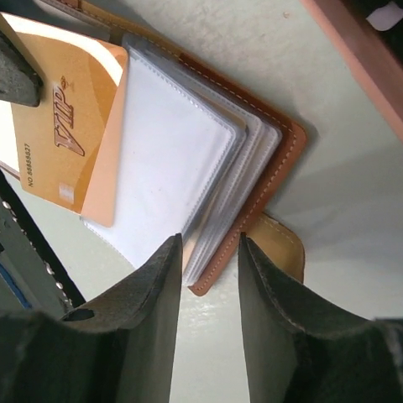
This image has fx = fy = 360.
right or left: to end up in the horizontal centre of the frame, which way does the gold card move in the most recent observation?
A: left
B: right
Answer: B: right
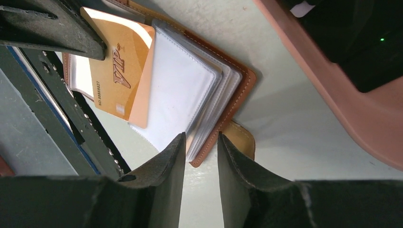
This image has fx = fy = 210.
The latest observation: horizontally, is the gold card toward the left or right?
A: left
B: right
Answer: A: left
